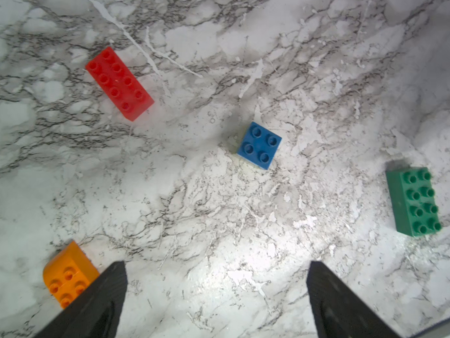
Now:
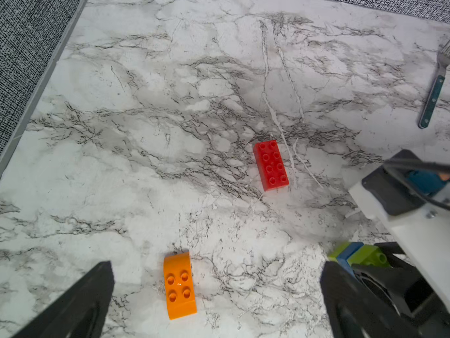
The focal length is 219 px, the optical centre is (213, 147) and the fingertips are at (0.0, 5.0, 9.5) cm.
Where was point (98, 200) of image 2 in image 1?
out of view
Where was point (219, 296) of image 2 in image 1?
[129, 263]
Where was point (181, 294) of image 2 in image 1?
[74, 292]
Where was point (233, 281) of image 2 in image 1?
[138, 240]
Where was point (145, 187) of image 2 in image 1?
out of view
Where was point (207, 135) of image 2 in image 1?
[25, 91]
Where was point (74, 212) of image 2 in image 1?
out of view
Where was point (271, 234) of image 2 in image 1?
[161, 166]
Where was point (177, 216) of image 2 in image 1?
[39, 211]
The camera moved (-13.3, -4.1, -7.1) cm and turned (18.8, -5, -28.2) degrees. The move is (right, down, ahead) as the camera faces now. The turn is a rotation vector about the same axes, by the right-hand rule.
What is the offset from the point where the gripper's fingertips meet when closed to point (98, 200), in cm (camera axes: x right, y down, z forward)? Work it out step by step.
In image 1: out of view, so can't triangulate
Depth by eye ≈ 28.8 cm
Right of the camera ≈ -15.1 cm
Down from the camera ≈ 6.5 cm
From the fingertips = (right, down, depth) - fingertips = (-15.1, 6.5, 28.8) - (0.0, 5.0, 9.5) = (-15.1, 1.5, 19.3) cm
Between the fingers? no
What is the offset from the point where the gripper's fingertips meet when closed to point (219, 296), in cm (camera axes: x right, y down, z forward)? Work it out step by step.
In image 1: (129, 263)
Lens distortion: small
Corrected for the turn = (129, 263) rotated by (-18.8, 5, 28.2) degrees = (63, 300)
Disparity in x = 63 - 219 = -156 px
Pixels from centre = 63 - 213 = -150 px
Depth = (focal length · move right - pixels from centre · move ahead) / disparity = (219 · (-13.3) - (-150) · (-7.1)) / (-156) = (-2912.7 - 1065) / (-156) = -3977.7 / (-156) = 25.5 cm
Right of the camera ≈ 0.7 cm
Down from the camera ≈ 16.2 cm
From the fingertips = (right, down, depth) - fingertips = (0.7, 16.2, 25.5) - (0.0, 5.0, 9.5) = (0.7, 11.2, 16.0) cm
Between the fingers? no
